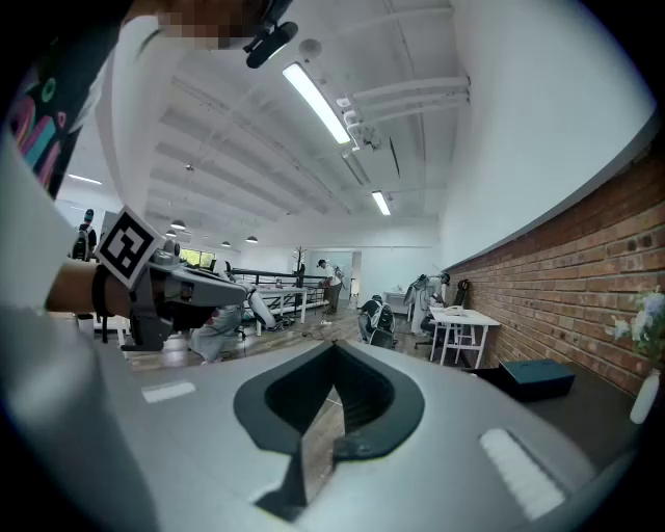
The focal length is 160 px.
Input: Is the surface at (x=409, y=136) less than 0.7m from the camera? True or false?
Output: false
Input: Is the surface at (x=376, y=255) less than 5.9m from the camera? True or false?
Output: true
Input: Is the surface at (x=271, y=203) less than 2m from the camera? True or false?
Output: false
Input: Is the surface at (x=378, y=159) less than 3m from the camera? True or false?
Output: true
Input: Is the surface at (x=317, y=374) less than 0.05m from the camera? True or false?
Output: false
